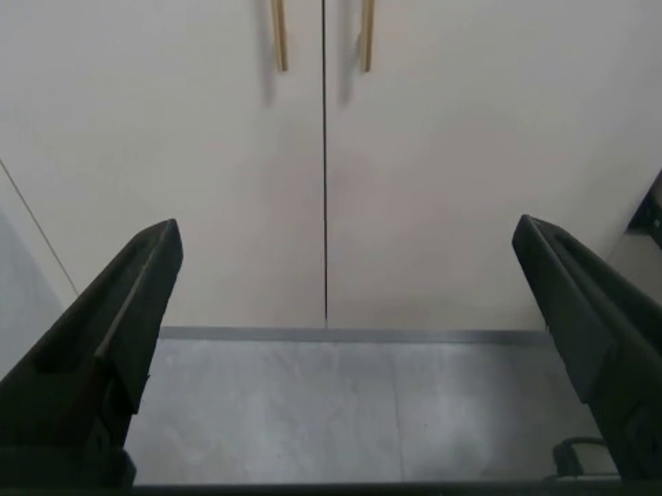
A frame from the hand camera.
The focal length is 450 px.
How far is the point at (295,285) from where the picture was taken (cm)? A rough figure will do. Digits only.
71
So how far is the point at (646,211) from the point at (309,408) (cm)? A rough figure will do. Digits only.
61
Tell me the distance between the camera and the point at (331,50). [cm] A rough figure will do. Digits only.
46
